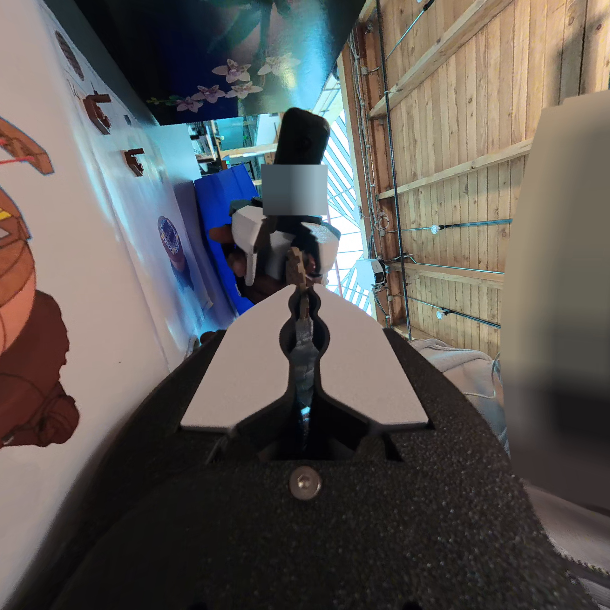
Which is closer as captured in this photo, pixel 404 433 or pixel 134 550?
pixel 134 550

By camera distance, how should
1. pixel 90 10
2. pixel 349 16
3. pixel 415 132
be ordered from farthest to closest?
pixel 415 132, pixel 349 16, pixel 90 10

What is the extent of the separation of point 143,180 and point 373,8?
5.62m

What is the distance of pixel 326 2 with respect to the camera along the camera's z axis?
185 mm

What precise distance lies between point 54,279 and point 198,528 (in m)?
0.07

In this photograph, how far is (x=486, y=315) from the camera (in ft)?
10.92

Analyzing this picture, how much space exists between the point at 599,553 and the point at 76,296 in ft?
1.17

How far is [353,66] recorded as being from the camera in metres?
4.06

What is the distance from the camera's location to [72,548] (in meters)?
0.04

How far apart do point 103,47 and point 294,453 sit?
32.6 cm

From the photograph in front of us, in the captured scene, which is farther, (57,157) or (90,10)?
(90,10)

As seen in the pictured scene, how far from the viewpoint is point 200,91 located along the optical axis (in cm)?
25.0

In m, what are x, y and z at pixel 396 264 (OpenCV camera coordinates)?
(1.614, -0.719, 4.506)

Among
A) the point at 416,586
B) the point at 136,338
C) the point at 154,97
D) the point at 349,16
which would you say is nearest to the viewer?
the point at 416,586

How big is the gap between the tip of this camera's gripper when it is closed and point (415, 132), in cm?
458.8

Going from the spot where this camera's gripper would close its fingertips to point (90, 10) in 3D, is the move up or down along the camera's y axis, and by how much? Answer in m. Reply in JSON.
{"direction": "up", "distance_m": 0.171}

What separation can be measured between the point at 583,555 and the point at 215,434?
300mm

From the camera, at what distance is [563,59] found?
2056 mm

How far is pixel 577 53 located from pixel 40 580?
3.51m

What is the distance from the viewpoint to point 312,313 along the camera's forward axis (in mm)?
121

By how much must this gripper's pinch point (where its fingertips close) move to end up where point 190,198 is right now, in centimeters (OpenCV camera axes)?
(-17.9, -15.8, 25.6)

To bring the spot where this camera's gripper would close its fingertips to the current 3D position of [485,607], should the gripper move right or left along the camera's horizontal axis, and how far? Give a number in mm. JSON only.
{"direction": "right", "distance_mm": 25}

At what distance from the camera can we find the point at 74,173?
8.4 centimetres

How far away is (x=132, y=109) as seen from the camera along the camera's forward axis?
0.693 ft

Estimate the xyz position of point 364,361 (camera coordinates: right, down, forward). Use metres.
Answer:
(0.019, 0.018, 0.082)

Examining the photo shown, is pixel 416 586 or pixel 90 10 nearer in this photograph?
pixel 416 586

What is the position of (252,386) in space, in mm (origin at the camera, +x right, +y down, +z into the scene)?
(-15, 24, 75)
